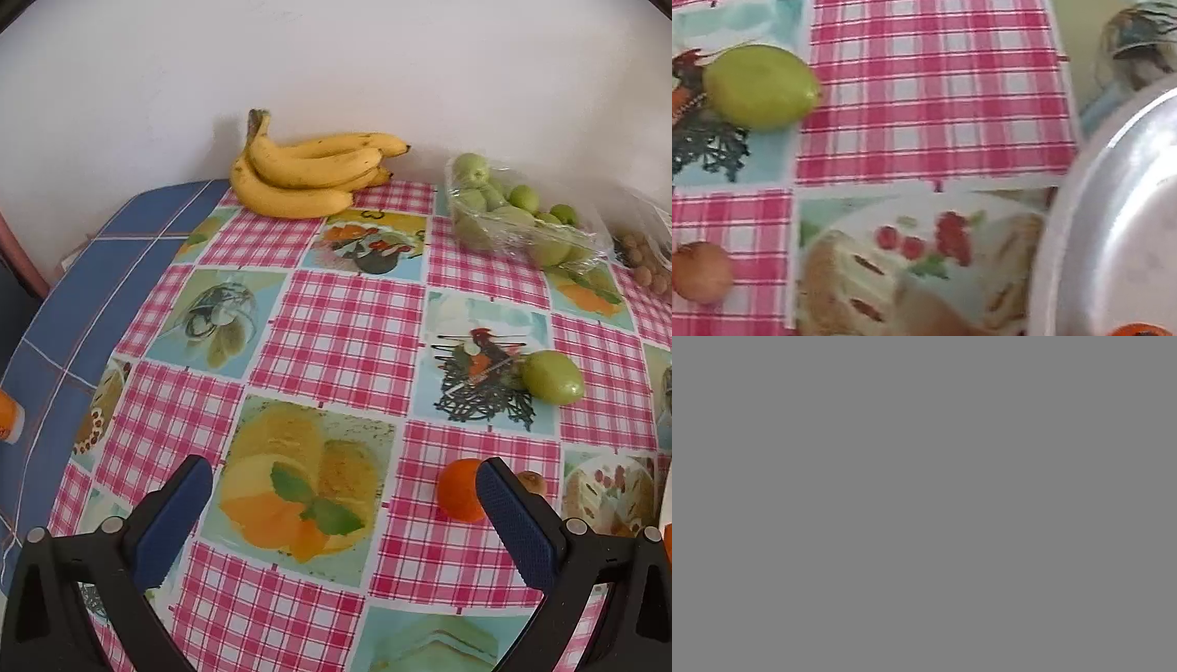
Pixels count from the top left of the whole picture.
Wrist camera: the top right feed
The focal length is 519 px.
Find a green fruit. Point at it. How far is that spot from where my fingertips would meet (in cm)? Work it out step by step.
Where the fingertips would meet: at (897, 329), depth ≈ 12.9 cm
Green fruit: at (761, 86), depth ≈ 21.3 cm
Forward = object depth - fingertip depth = 21.3 - 12.9 = 8.4 cm
Right of the fingertips ≈ -5.7 cm
Down from the fingertips ≈ -7.9 cm
Straight-line distance = √(forward² + right² + down²) = √(8.4² + (-5.7)² + (-7.9)²) = 12.9 cm
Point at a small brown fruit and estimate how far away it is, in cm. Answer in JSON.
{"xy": [702, 274], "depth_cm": 18.8}
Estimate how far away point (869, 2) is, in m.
0.268
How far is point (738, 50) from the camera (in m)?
0.219
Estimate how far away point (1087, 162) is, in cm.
17.7
